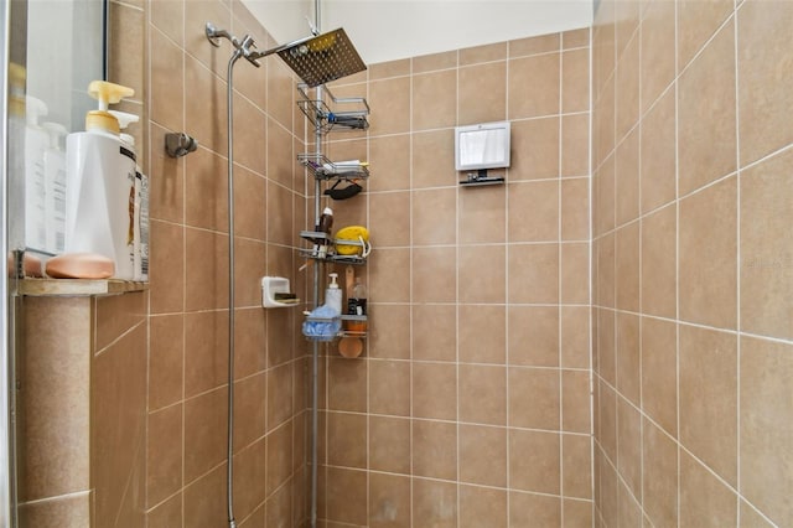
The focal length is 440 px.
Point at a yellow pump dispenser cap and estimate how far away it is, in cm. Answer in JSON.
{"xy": [104, 102], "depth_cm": 68.2}
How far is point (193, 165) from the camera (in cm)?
111.5
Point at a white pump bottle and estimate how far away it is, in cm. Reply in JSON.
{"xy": [100, 185], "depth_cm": 62.8}
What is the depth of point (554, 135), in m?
1.491
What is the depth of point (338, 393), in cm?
168.0
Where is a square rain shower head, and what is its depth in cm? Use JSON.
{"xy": [322, 57], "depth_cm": 120.5}
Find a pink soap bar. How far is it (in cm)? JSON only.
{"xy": [81, 267], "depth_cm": 55.8}
